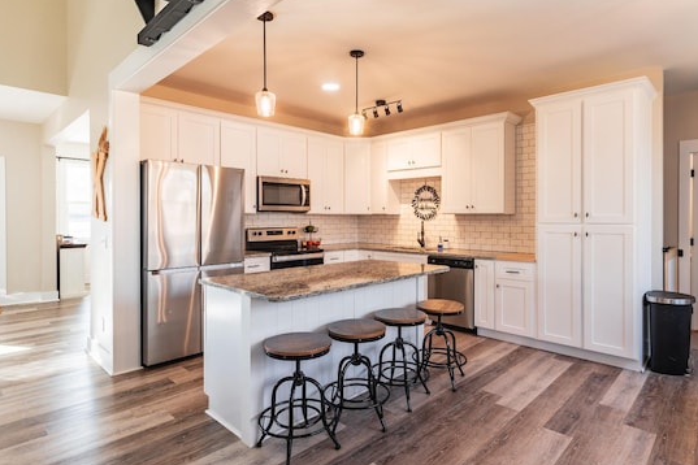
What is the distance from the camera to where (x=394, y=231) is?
5.91 meters

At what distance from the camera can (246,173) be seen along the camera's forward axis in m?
4.75

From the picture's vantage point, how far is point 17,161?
19.9 feet

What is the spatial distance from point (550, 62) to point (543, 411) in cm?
287

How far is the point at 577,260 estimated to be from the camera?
3.59m

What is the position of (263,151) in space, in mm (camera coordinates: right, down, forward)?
(-999, -956, 4906)

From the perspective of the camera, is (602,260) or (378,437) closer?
(378,437)

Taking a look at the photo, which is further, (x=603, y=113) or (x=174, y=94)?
(x=174, y=94)

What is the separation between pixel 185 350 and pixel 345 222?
307cm

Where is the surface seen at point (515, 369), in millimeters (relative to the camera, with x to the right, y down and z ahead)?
(1405, 1155, 3416)

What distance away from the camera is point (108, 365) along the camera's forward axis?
3520 mm

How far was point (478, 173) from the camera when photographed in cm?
462

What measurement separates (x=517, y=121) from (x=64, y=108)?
523cm

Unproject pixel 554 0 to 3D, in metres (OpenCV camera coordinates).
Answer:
(1.29, -1.46, 2.51)

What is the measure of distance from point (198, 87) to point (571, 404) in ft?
14.9

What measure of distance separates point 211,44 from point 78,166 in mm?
6227

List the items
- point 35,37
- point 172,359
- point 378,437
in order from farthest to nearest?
point 35,37
point 172,359
point 378,437

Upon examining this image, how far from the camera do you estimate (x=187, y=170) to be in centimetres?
370

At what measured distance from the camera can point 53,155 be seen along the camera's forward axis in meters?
6.33

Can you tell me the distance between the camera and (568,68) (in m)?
3.67

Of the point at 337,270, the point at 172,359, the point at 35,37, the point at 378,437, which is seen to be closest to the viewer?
the point at 378,437

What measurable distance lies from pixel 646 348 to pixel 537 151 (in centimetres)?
201

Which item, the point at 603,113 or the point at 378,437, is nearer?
the point at 378,437
